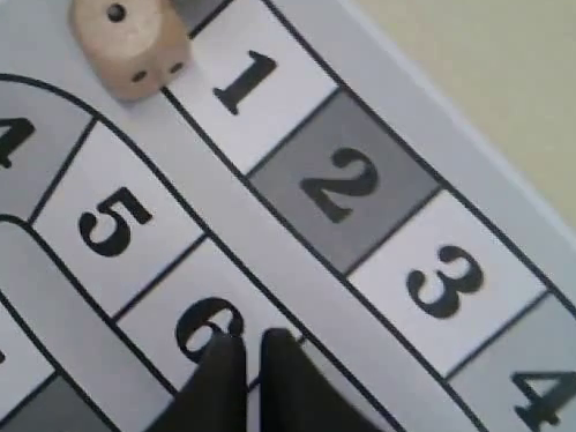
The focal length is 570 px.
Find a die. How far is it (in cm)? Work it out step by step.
Position in the image: (131, 36)
Edge pixels: (87, 57), (172, 6)
Size in pixels = √((172 − 87)² + (57 − 6)²) = 99 px
Actual size ≈ 2.9 cm
Distance from the camera = focal length × actual size / size in pixels = 570 × 2.9 / 99 = 16.7 cm
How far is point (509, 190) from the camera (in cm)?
18.7
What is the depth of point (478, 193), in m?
0.19
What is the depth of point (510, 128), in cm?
18.9
